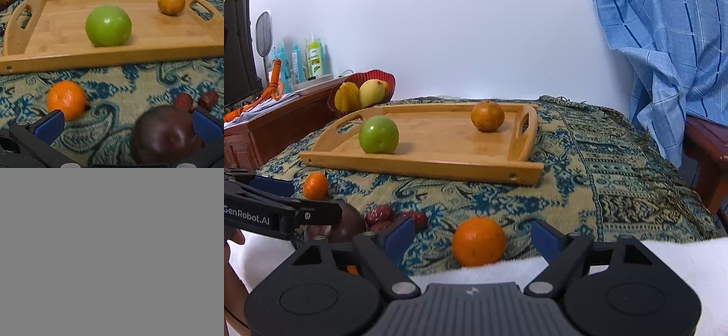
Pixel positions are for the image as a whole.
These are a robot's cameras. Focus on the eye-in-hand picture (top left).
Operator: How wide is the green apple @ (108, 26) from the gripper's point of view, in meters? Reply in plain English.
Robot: The true width of the green apple @ (108, 26) is 0.058 m.
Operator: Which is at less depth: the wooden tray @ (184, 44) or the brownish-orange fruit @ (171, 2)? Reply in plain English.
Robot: Of the brownish-orange fruit @ (171, 2) and the wooden tray @ (184, 44), the one nearer the lens is the wooden tray.
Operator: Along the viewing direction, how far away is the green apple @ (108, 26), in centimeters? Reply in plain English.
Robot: The green apple @ (108, 26) lies at roughly 23.5 cm from the camera.
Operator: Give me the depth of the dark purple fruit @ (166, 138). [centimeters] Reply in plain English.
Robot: The depth of the dark purple fruit @ (166, 138) is 14.5 cm.
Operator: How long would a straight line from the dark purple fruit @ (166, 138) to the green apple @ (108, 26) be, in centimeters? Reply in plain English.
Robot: The dark purple fruit @ (166, 138) and the green apple @ (108, 26) sit about 14.8 cm from each other.
